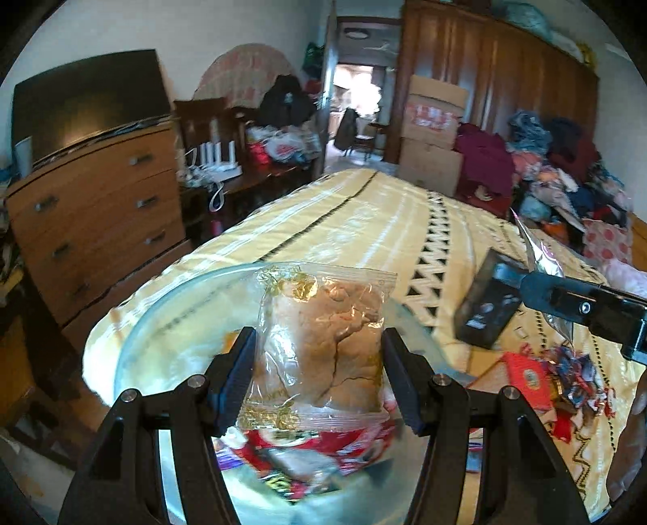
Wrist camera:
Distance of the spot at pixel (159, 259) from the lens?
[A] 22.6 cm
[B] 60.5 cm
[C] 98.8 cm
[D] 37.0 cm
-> [C]
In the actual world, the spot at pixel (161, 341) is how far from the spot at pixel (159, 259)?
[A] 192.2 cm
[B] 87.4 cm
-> [B]
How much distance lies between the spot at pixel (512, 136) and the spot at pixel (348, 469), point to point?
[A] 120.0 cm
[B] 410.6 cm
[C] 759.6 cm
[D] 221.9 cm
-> [D]
